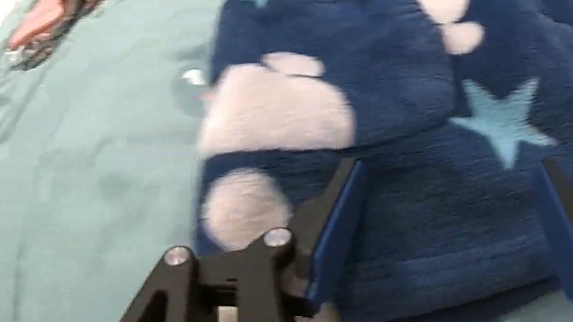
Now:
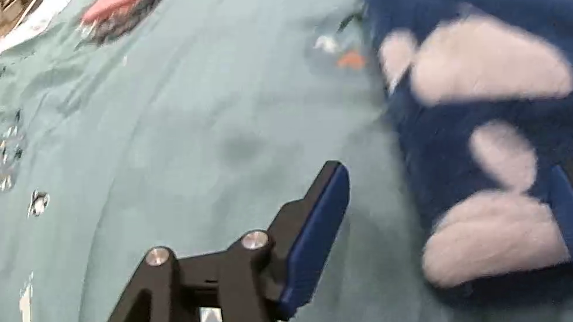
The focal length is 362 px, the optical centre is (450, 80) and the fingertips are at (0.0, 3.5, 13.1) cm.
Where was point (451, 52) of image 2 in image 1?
[249, 96]
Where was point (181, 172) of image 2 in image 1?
[73, 207]
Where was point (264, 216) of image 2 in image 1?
[138, 252]
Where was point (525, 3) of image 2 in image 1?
[362, 31]
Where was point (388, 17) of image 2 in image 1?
[219, 53]
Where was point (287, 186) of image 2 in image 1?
[151, 225]
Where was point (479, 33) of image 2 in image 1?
[290, 71]
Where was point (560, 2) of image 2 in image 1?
[402, 27]
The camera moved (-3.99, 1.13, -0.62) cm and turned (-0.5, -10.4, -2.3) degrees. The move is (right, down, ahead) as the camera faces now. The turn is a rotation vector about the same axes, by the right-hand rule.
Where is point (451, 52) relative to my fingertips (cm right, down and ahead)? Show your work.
In image 1: (249, 96)
Lens distortion: too large to triangulate
Depth: about 12.8 cm
Right of the camera = (x - centre x) * depth / focal length = (451 - 450) * 12.8 / 362 = 0.0 cm
Down from the camera = (y - centre y) * depth / focal length = (52 - 80) * 12.8 / 362 = -1.0 cm
Offset = (right, down, depth) - fingertips = (0.0, -1.0, 12.8) - (0.0, 3.5, 13.1) = (0.0, -4.5, -0.3) cm
Would the fingertips close on that exact spot? no
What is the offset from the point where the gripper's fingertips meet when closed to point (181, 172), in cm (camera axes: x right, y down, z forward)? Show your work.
In image 1: (73, 207)
Lens distortion: too large to triangulate
Depth: about 12.1 cm
Right of the camera: about -11.6 cm
Down from the camera: about 4.0 cm
Offset = (right, down, depth) - fingertips = (-11.6, 4.0, 12.1) - (0.0, 3.5, 13.1) = (-11.6, 0.5, -1.0) cm
Would the fingertips close on that exact spot? no
